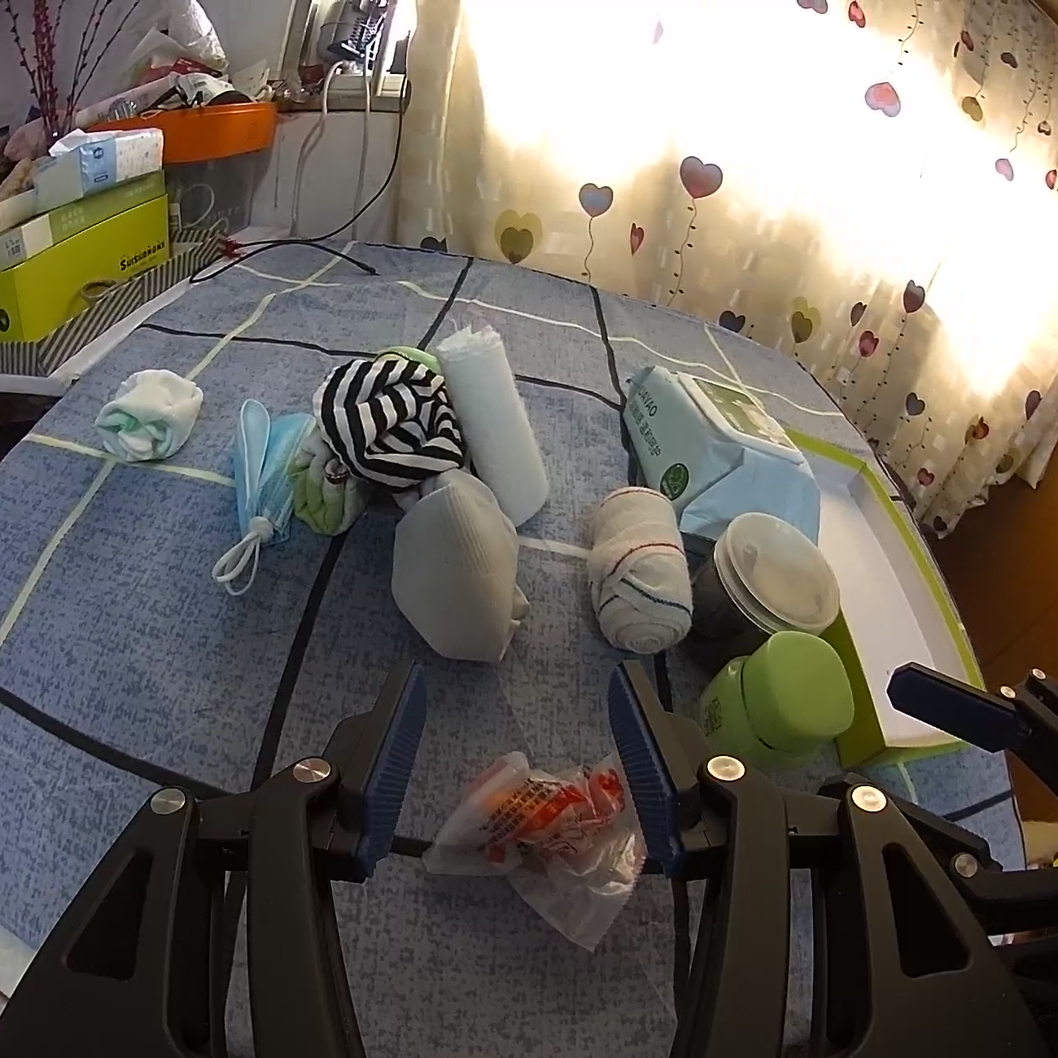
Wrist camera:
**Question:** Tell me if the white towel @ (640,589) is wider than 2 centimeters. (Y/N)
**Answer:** Y.

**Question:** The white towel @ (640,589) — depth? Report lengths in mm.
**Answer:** 206 millimeters.

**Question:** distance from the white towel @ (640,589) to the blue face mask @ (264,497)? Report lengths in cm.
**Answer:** 17.0 centimeters.

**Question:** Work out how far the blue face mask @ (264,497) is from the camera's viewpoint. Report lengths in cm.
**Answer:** 20.6 centimeters.

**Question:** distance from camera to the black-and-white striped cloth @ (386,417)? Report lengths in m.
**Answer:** 0.201 meters.

